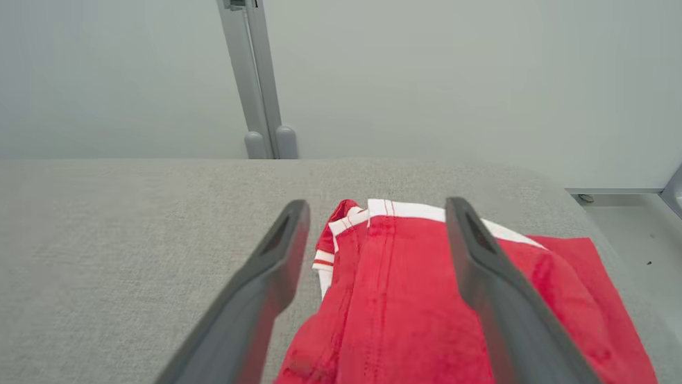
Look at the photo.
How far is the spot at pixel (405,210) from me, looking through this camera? 10 inches.
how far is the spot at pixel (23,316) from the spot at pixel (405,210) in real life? That's roughly 10 inches.
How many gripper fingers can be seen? Two
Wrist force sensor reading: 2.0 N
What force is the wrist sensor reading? 2.0 N
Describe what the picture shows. A red piece of cloth with white trim lies on a grey surface between two dark gripper fingers, with a pale wall or panel behind.
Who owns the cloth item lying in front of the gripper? The photo doesn't show who owns it, so I can't tell.
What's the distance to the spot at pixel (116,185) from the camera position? I'd say 12 inches.
